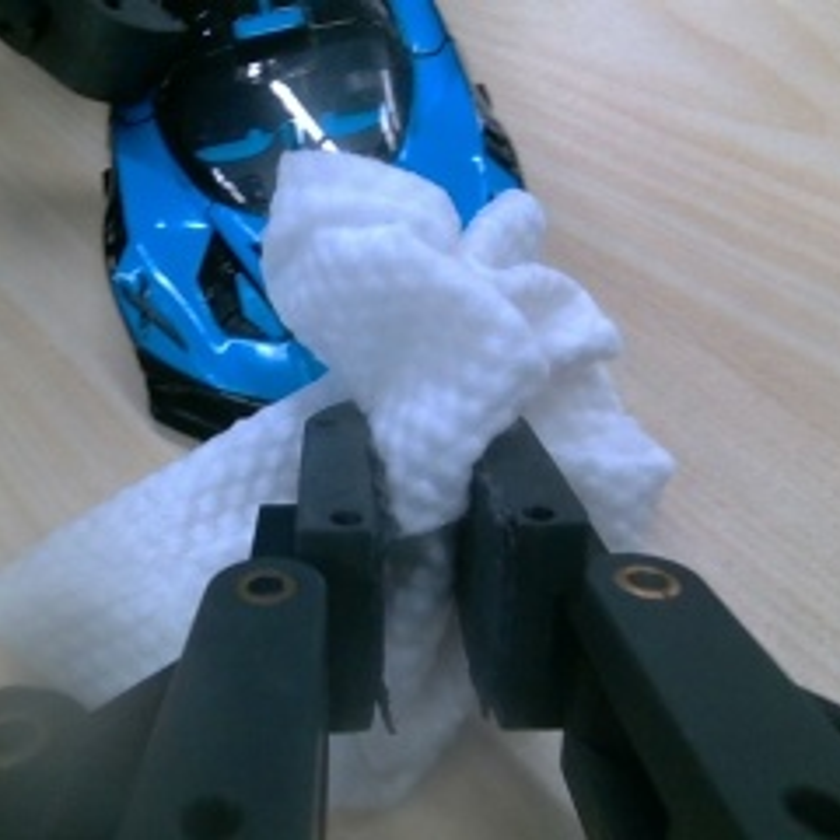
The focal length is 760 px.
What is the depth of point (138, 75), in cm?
12.5
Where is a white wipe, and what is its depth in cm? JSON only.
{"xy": [463, 341], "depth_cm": 7.5}
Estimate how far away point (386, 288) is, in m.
0.08
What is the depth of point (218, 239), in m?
0.12
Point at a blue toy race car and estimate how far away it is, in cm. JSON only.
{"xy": [236, 78], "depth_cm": 12.6}
